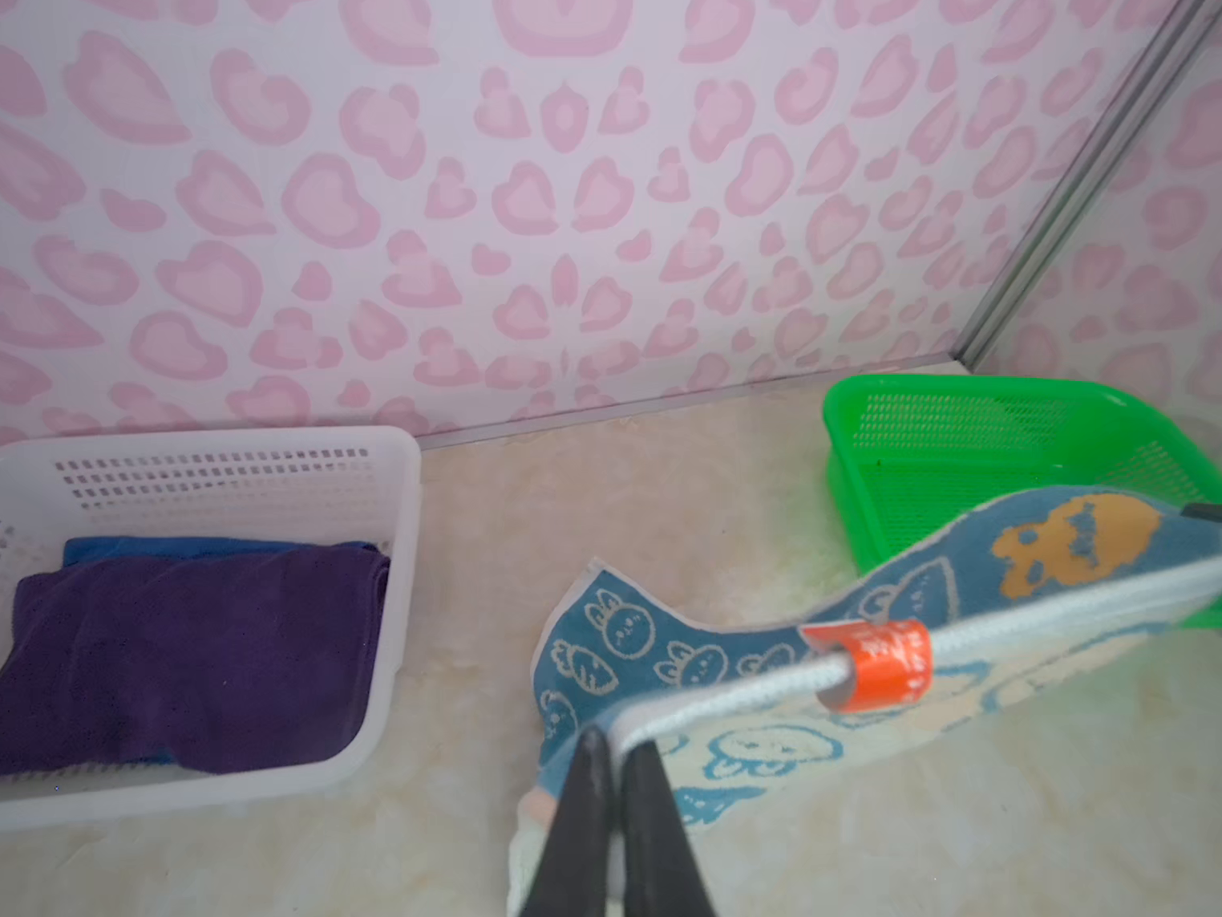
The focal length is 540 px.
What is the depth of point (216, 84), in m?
0.367
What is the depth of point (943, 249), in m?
0.658
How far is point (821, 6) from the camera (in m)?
0.437
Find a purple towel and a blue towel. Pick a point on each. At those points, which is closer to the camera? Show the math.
Purple towel: at (196, 637), depth ≈ 42.2 cm
Blue towel: at (196, 545), depth ≈ 49.0 cm
Depths: 42.2 < 49.0
Closer: purple towel
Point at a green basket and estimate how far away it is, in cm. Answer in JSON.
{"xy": [1030, 388], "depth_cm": 58.8}
